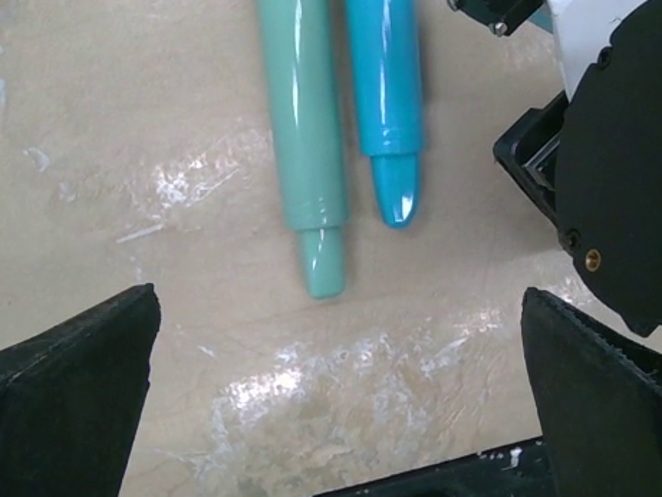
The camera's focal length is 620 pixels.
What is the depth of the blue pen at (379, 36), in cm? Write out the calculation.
True span: about 3.2 cm
Edges: (349, 40), (417, 33)
Apparent span = sqrt((417 - 349)^2 + (40 - 33)^2) = 68 px
Distance from the camera = focal length * true span / apparent span = 620 * 3.2 / 68 = 29.2 cm
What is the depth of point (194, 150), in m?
0.32
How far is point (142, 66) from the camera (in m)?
0.31
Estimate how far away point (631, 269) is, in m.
0.13
